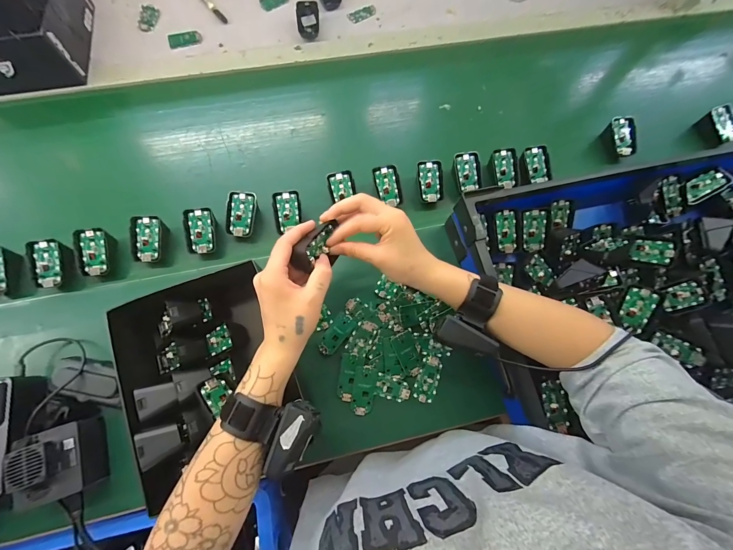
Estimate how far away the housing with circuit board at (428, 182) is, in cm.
51.4
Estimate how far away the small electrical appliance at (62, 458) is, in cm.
37.3
